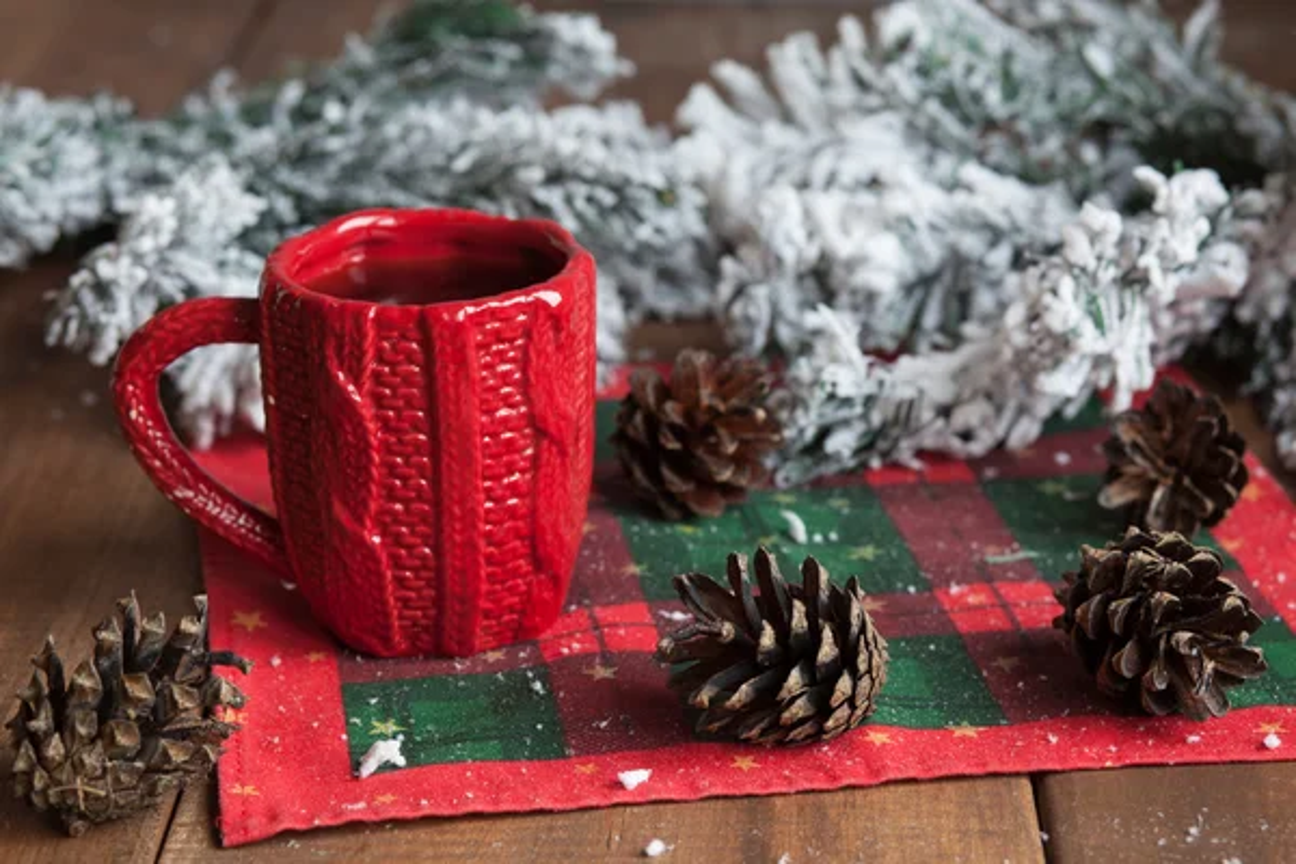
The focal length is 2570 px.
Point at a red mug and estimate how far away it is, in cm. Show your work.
Position in the image: (400, 422)
Endpoints: (297, 240), (525, 638)
Span in the image = √((525 − 297)² + (638 − 240)²) = 459 px
Actual span ≈ 11.5 cm
Depth = focal length × actual span / span in the image = 2570 × 11.5 / 459 = 64.4 cm
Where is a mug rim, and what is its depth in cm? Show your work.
Position in the image: (426, 221)
Endpoints: (266, 260), (590, 255)
Span in the image = √((590 − 266)² + (260 − 255)²) = 324 px
Actual span ≈ 8.3 cm
Depth = focal length × actual span / span in the image = 2570 × 8.3 / 324 = 65.8 cm
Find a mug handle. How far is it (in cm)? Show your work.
Position in the image: (160, 433)
Endpoints: (163, 312), (271, 567)
Span in the image = √((271 − 163)² + (567 − 312)²) = 277 px
Actual span ≈ 7.2 cm
Depth = focal length × actual span / span in the image = 2570 × 7.2 / 277 = 66.8 cm
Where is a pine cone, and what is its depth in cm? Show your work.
Position in the image: (776, 653)
Endpoints: (662, 640), (884, 675)
Span in the image = √((884 − 662)² + (675 − 640)²) = 225 px
Actual span ≈ 5.4 cm
Depth = focal length × actual span / span in the image = 2570 × 5.4 / 225 = 61.7 cm
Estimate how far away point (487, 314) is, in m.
0.623
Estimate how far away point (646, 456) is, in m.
0.739
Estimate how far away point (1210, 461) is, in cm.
72.0
